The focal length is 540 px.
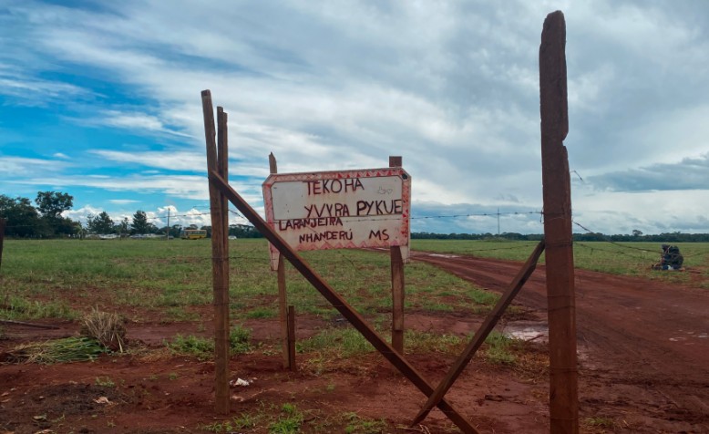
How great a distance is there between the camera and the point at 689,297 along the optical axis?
14.0m

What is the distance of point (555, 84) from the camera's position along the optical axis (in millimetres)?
3389

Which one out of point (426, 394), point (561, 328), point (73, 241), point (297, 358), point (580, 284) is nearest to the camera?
point (561, 328)

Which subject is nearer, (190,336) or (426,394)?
(426,394)

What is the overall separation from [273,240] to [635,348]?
6433mm

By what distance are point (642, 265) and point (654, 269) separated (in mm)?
3056

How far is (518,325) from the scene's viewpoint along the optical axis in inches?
403

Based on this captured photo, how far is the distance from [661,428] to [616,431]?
47 centimetres

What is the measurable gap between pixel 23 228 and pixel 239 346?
77.1 meters

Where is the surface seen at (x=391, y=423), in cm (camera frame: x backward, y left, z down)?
(-473, -32, 180)

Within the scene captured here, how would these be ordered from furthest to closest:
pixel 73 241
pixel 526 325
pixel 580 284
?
pixel 73 241 > pixel 580 284 > pixel 526 325

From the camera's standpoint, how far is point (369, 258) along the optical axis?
32.0m

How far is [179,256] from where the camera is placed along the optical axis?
108 feet

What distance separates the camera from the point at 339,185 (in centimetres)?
561

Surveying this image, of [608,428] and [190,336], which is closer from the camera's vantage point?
[608,428]

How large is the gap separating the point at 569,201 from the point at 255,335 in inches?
263

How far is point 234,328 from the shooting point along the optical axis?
29.3 ft

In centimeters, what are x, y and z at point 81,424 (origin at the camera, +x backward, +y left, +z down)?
(-457, 231, 175)

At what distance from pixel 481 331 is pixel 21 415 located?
3.97 m

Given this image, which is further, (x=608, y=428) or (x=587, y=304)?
(x=587, y=304)

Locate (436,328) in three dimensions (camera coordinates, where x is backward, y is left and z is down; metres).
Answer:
(-9.77, -1.49, 2.02)

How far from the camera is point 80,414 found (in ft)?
15.7

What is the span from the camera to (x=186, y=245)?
185ft
